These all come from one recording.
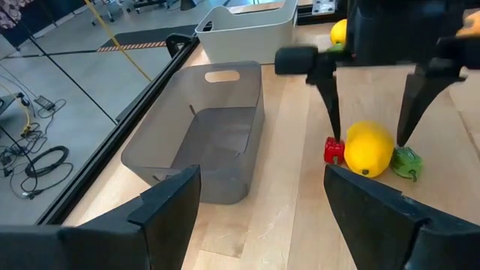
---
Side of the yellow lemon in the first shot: right.
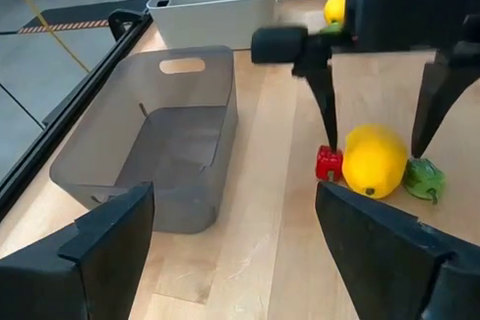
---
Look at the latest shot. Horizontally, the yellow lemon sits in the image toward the right.
